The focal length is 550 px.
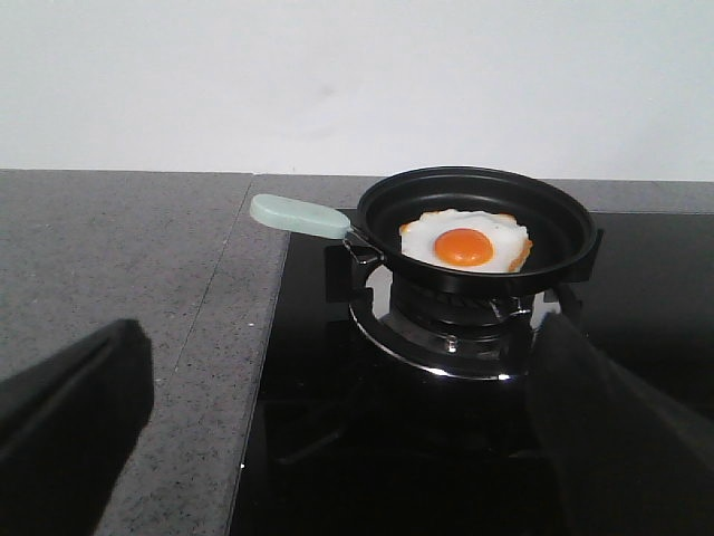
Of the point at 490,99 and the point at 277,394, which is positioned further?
the point at 490,99

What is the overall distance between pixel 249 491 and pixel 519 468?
149 millimetres

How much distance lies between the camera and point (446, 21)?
0.59 metres

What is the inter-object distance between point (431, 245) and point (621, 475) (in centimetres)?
31.1

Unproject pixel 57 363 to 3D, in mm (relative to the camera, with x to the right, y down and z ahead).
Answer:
(-42, 17, 78)

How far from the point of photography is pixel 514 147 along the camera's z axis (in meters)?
0.67

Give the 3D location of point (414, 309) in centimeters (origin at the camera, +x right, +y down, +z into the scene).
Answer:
(4.2, 4.9, 40.2)

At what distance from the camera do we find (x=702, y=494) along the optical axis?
6.3cm

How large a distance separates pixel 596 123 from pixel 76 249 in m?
0.58

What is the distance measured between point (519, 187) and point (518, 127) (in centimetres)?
22.7

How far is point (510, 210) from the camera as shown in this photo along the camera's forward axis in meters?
0.45

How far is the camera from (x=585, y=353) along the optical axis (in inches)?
3.44

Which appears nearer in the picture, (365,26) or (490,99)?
(365,26)

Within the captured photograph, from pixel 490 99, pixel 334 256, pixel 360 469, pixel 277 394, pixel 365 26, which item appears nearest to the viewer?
pixel 360 469

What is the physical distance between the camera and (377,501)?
289 millimetres

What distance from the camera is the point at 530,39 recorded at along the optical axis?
0.60 m

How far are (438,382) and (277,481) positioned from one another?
0.405ft

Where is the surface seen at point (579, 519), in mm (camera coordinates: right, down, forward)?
(34, 43, 85)

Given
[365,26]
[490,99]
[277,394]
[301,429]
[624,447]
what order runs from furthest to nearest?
1. [490,99]
2. [365,26]
3. [277,394]
4. [301,429]
5. [624,447]

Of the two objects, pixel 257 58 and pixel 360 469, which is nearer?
pixel 360 469

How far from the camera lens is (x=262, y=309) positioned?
438 mm

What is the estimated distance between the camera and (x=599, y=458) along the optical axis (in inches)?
3.22
